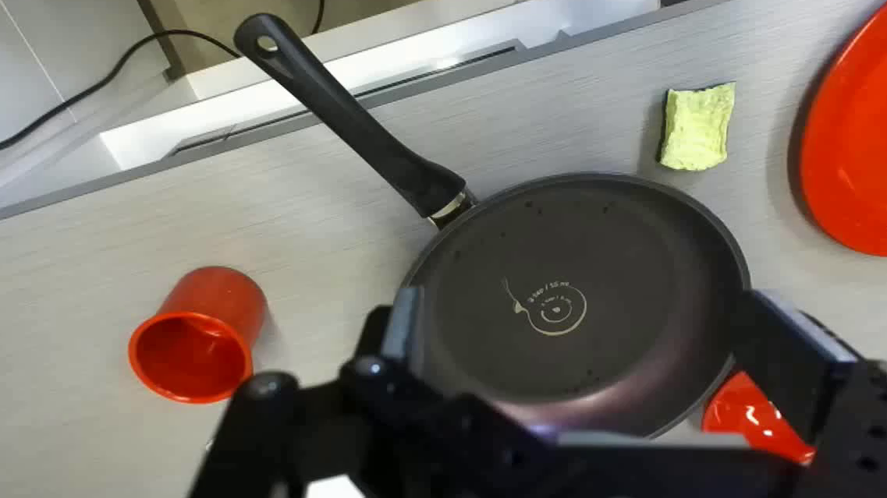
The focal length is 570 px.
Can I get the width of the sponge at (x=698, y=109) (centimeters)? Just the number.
4.7
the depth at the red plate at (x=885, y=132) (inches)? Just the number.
18.7
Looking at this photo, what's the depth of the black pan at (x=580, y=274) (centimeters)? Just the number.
52.3
